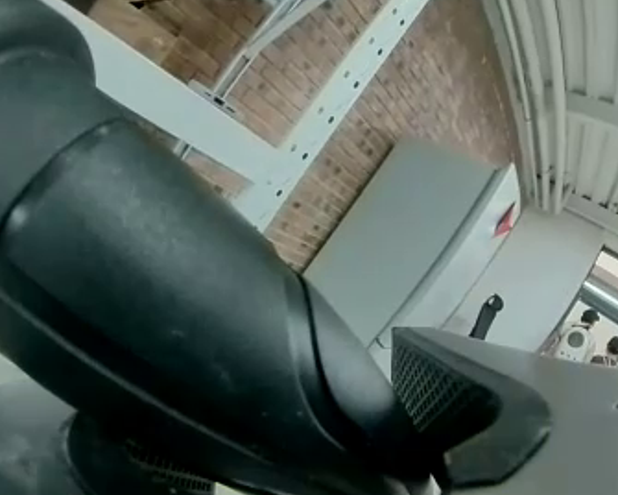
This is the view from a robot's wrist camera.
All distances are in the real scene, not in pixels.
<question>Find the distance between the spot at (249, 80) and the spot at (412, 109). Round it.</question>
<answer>I'd say 90 centimetres.</answer>
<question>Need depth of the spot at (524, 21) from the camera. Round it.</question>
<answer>Maybe 102 centimetres.</answer>
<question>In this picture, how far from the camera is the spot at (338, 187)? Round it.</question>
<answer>Maybe 135 centimetres.</answer>
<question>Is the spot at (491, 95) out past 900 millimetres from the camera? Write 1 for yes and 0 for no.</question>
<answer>1</answer>
